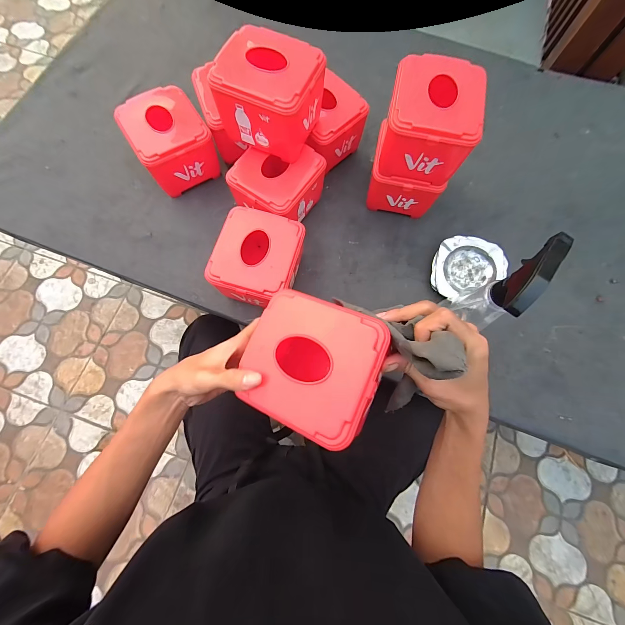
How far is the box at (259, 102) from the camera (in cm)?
39.0
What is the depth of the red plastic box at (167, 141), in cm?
47.3
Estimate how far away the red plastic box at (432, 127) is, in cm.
39.2
